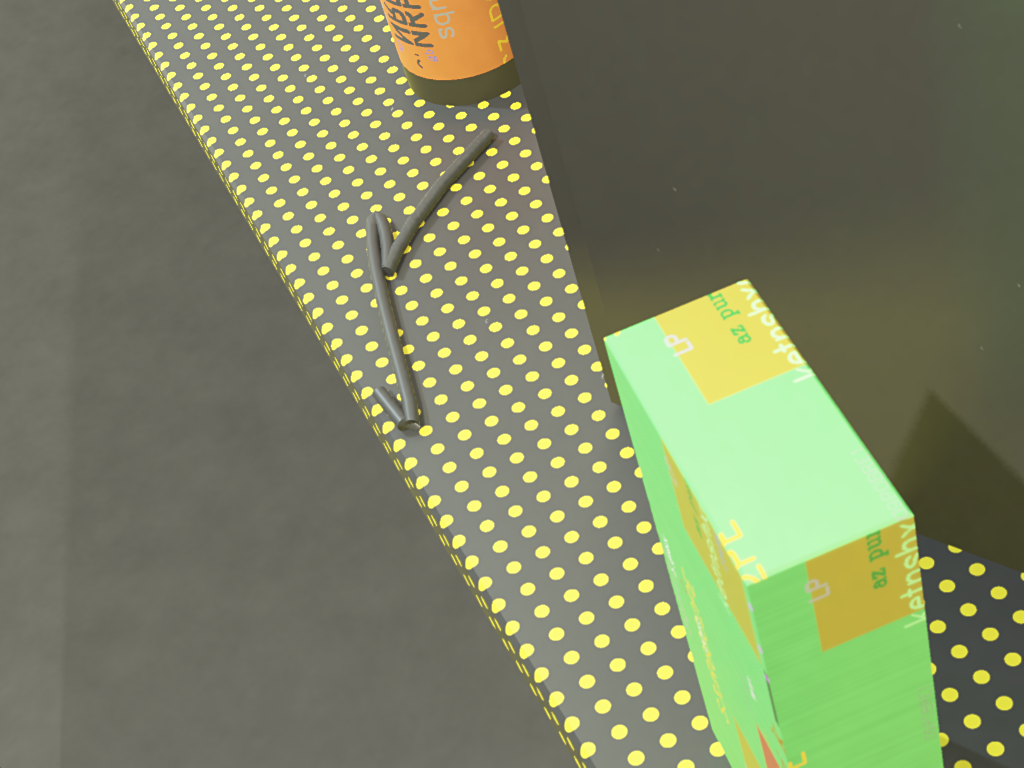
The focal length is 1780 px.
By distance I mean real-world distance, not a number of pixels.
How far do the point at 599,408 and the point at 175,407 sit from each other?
4.531 feet

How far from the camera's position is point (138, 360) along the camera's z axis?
6.756 ft

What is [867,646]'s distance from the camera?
1.325 ft

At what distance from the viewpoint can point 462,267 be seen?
0.743 metres

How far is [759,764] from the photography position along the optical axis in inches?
18.81

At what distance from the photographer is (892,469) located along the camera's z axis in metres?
0.577

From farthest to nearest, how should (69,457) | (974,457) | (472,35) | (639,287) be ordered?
(69,457) → (472,35) → (639,287) → (974,457)

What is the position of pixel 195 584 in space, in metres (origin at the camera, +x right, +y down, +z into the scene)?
(-0.319, 0.202, 1.794)

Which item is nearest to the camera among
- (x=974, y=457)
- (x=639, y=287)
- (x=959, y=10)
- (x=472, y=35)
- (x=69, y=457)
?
(x=959, y=10)

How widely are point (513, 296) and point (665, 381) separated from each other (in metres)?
0.306

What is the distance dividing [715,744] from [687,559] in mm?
125

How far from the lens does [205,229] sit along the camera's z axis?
2.204 m

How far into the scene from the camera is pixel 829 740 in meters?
0.423

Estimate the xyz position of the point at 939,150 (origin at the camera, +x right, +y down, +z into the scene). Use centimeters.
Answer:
(11.2, -6.1, 46.5)

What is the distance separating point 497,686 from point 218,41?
85.0 centimetres

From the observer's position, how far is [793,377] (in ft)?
1.355

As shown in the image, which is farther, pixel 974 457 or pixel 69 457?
pixel 69 457

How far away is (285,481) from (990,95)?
1.479m

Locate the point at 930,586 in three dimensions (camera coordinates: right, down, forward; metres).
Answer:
(0.136, 0.066, 0.578)

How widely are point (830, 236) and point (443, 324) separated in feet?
0.785

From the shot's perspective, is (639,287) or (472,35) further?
(472,35)

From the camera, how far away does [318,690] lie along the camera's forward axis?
1.665m
